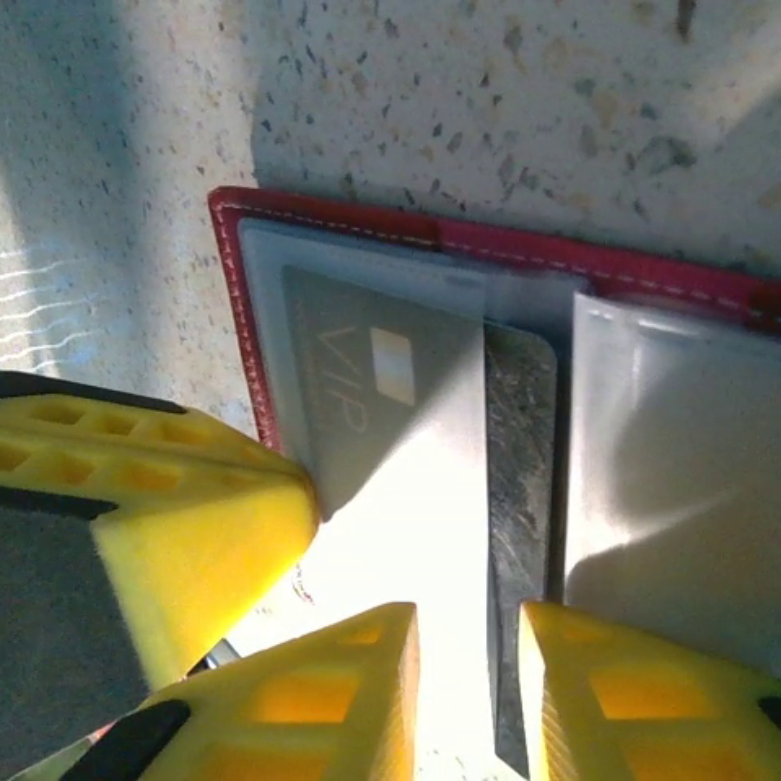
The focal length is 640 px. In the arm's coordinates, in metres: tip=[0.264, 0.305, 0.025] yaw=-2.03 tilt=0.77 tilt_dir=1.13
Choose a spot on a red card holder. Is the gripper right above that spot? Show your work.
Red card holder: pixel (669, 280)
Going straight down, the gripper lands at: (512, 598)
Offset right in the picture ~ 0.016 m
Offset up in the picture ~ 0.053 m
Picture right, in the arm's axes = (cos(yaw), sin(yaw)) = (cos(-2.03), sin(-2.03)) = (-0.443, -0.896)
Picture up, in the arm's axes = (-sin(yaw), cos(yaw)) = (0.896, -0.443)
Move = offset right * picture right + offset up * picture up = 0.016 * (-0.443, -0.896) + 0.053 * (0.896, -0.443) = (0.040, -0.038) m
Target = tip + move = (0.264, 0.305) + (0.040, -0.038) = (0.304, 0.267) m
Distance to move = sqrt(0.040**2 + (-0.038)**2) = 0.055 m
Lined up (within 0.02 m)? 0.055 >= 0.02, so no
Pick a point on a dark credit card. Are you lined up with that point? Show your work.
Dark credit card: pixel (519, 488)
Going straight down, the gripper lands at: (512, 598)
Offset right in the picture ~ 0.001 m
Offset up in the picture ~ 0.021 m
Picture right, in the arm's axes = (cos(yaw), sin(yaw)) = (cos(-2.03), sin(-2.03)) = (-0.443, -0.896)
Picture up, in the arm's axes = (-sin(yaw), cos(yaw)) = (0.896, -0.443)
Move = offset right * picture right + offset up * picture up = 0.001 * (-0.443, -0.896) + 0.021 * (0.896, -0.443) = (0.018, -0.010) m
Target = tip + move = (0.264, 0.305) + (0.018, -0.010) = (0.282, 0.295) m
Distance to move = sqrt(0.018**2 + (-0.010)**2) = 0.021 m
Lined up (within 0.02 m)? 0.021 >= 0.02, so no
